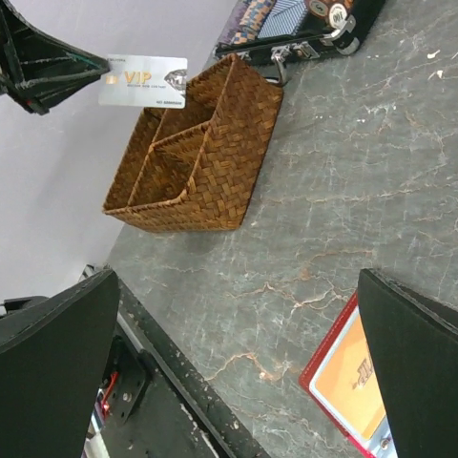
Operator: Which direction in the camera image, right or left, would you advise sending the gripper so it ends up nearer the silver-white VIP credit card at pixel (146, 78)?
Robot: left
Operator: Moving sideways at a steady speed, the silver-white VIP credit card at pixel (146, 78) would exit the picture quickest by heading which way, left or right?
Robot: left
